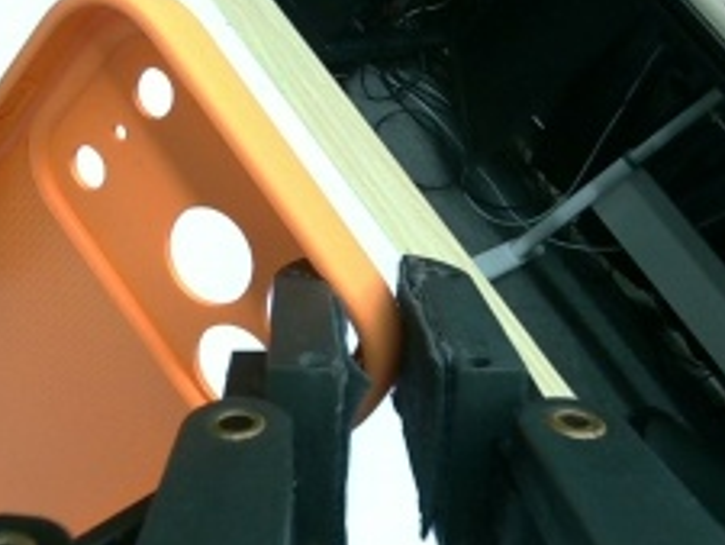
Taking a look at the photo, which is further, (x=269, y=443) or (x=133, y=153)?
(x=133, y=153)

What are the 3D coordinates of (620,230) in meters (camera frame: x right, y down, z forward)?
(0.593, -0.097, 1.670)

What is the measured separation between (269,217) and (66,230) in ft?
0.13

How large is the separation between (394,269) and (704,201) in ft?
4.79

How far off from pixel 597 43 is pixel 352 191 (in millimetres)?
1544

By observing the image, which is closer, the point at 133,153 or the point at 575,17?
the point at 133,153

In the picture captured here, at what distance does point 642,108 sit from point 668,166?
0.542 feet

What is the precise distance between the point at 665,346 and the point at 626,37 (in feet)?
2.76

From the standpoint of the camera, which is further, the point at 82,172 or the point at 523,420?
the point at 82,172

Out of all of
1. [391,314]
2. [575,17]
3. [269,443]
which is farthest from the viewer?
[575,17]

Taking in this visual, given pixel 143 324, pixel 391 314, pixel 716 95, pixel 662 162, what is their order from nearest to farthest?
1. pixel 391 314
2. pixel 143 324
3. pixel 716 95
4. pixel 662 162

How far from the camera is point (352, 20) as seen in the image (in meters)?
1.73

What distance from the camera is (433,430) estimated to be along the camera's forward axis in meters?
0.08

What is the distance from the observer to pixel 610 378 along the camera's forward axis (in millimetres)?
1809

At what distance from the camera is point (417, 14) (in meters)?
1.99

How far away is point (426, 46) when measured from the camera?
2.02 metres

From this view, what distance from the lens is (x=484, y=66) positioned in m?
1.98

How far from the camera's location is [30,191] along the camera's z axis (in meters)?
0.12

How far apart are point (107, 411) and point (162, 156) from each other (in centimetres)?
5.7

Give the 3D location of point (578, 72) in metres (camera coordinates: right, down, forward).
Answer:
(0.544, -0.508, 1.821)

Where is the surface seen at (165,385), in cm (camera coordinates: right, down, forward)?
(-3.6, 2.1, 12.5)

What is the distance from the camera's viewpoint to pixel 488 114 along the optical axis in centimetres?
199.4

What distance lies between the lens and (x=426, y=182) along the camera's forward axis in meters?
1.78
